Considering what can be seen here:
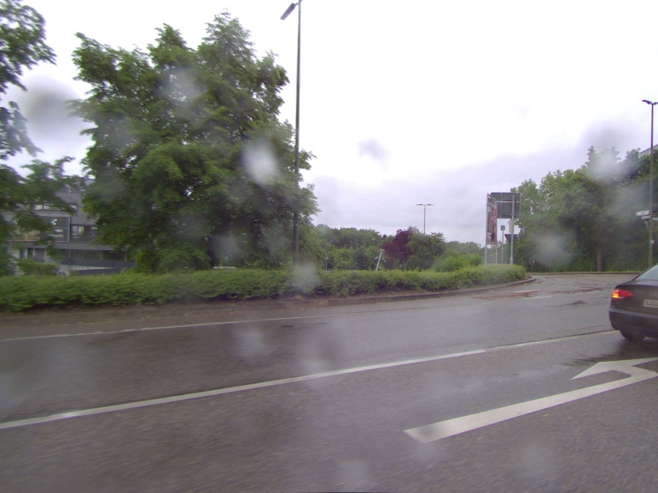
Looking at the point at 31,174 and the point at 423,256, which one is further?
the point at 423,256

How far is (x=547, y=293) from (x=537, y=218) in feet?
131

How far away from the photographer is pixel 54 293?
25.1ft

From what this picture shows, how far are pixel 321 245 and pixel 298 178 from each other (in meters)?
3.60

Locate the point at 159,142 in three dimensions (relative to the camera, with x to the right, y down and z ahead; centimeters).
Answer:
(-383, -226, 940)

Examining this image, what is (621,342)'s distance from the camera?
19.6ft

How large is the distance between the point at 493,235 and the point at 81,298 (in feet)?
60.1

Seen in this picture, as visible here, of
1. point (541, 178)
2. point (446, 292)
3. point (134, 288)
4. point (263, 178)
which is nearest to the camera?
point (134, 288)

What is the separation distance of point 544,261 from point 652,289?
45320 millimetres

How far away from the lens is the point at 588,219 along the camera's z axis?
1434 inches

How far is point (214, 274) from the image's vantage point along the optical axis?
9.53 m

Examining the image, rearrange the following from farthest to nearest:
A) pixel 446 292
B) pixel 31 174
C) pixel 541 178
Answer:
1. pixel 541 178
2. pixel 446 292
3. pixel 31 174

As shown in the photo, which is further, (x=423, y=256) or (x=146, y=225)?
(x=423, y=256)

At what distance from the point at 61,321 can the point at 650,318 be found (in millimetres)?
9274

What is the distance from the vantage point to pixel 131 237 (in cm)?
1224

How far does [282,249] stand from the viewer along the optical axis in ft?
49.4

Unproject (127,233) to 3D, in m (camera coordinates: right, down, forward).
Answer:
(-5.74, -0.34, 11.87)

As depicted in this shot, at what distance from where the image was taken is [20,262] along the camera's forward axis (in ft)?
27.2

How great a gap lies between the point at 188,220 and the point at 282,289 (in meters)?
3.19

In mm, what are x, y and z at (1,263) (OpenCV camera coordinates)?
(-6202, 323, 7992)

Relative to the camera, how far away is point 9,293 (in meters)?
7.40

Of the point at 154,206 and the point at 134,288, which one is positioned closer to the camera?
the point at 134,288

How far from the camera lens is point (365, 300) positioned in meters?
10.6
